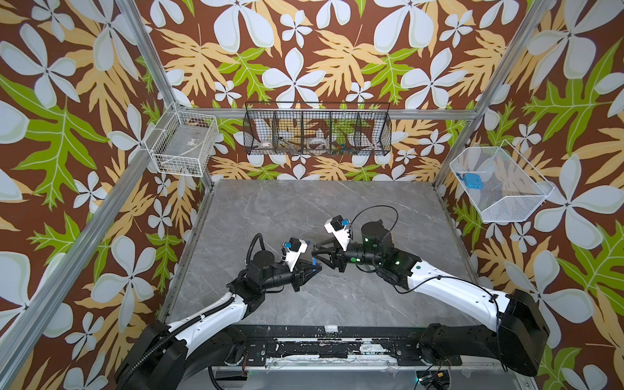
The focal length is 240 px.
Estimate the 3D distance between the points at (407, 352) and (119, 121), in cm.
110.6
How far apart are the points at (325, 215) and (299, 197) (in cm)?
16.8
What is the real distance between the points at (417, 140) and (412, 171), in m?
0.19
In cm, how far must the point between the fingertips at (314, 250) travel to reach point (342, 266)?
11.0
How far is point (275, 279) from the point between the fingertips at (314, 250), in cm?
14.1
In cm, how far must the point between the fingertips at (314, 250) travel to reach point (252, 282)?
19.6
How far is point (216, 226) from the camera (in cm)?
107.0
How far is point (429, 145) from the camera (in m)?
1.09
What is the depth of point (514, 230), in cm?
77.6
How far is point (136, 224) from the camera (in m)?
0.74
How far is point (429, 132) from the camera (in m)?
1.04
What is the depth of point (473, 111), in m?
0.95
